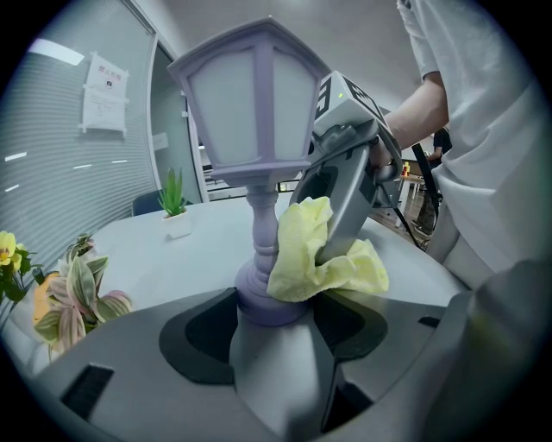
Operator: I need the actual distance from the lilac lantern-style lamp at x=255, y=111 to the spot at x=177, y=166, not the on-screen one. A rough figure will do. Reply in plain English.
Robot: The straight-line distance between the lilac lantern-style lamp at x=255, y=111 and the spot at x=177, y=166 is 212 cm.
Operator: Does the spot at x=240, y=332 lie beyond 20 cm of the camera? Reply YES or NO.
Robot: NO
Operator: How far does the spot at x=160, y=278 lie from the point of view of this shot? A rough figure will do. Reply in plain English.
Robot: In this image, the depth of the spot at x=160, y=278 is roughly 13 cm.
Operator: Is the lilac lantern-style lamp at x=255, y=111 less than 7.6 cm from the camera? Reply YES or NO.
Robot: YES
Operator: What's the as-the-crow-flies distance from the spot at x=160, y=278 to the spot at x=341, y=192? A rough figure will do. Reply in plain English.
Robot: Between the spot at x=160, y=278 and the spot at x=341, y=192, the distance is 23 cm.
